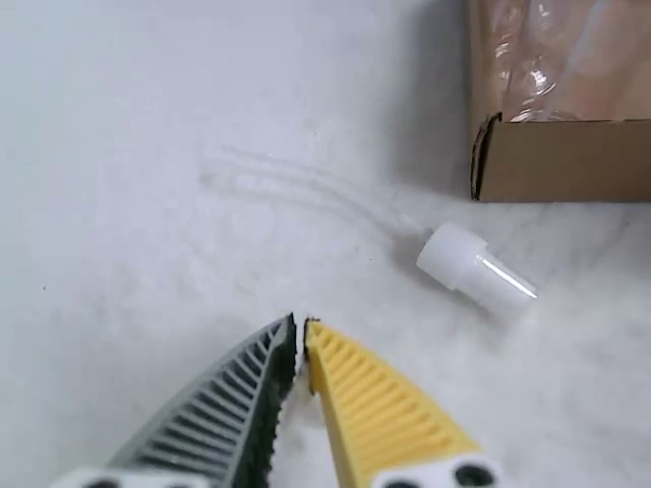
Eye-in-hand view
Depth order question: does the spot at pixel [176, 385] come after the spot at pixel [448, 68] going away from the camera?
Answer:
no
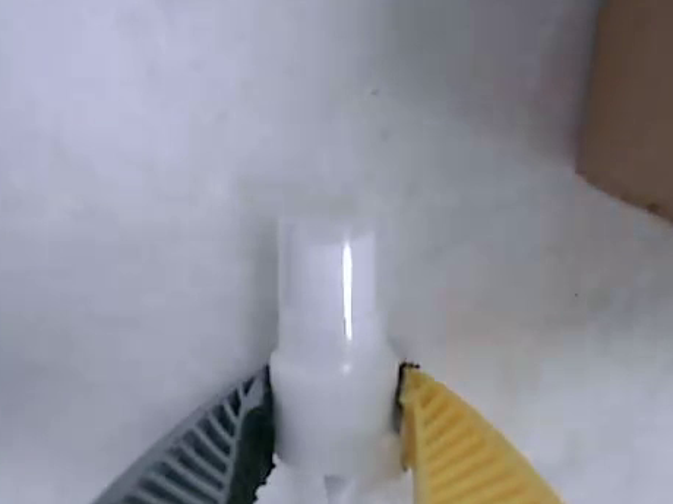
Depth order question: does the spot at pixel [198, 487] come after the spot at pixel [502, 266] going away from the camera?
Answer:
no
